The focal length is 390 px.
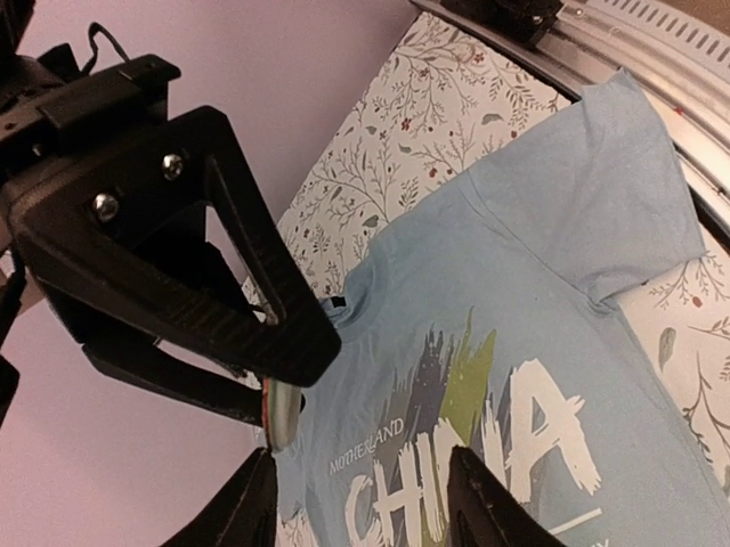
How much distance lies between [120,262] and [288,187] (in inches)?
27.85

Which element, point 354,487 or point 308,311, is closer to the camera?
point 308,311

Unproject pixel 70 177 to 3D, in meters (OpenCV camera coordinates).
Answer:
(-0.067, -0.021, 0.070)

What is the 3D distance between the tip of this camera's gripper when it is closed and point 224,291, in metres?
0.08

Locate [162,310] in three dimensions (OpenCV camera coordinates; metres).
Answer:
(-0.042, 0.009, 0.075)

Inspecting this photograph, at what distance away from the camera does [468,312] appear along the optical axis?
1.130 feet

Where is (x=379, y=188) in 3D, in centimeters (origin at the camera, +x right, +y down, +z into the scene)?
(2.3, -10.3, 49.7)

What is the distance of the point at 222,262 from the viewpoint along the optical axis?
0.15m

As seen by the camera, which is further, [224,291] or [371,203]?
[371,203]

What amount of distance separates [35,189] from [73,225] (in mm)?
14

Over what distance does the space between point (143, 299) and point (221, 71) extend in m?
0.60

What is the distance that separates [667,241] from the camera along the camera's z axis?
21.2 centimetres

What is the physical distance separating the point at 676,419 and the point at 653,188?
163 mm

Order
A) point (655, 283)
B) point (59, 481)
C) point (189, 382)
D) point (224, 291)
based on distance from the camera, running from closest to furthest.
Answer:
point (189, 382) < point (224, 291) < point (655, 283) < point (59, 481)

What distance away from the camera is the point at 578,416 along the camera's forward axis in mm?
243

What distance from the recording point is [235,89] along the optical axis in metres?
0.58

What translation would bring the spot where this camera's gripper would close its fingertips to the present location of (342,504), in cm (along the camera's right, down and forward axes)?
(-2.4, 24.6, 33.5)

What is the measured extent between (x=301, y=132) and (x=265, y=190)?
0.14 metres

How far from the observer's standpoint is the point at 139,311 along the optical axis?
0.07 metres

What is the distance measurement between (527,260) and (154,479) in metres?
0.64

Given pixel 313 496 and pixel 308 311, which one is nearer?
pixel 308 311

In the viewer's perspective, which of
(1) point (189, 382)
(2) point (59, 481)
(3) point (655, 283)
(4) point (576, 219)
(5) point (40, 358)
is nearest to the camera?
(1) point (189, 382)

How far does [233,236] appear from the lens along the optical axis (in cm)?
9.9

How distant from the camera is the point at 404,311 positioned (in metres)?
0.41

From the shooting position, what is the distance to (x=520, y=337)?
299 mm

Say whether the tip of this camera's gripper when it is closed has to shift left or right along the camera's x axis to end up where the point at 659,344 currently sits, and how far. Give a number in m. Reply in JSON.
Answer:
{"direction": "right", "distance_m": 0.202}

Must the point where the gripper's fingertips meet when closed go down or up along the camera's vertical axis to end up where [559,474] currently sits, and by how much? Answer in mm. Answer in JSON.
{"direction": "down", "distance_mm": 105}
